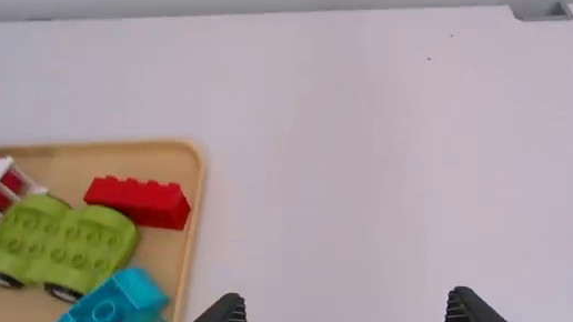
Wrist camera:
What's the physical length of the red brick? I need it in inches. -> 2.8
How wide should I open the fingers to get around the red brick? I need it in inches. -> 1.2
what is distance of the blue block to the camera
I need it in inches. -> 10.2
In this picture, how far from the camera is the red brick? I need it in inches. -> 11.6
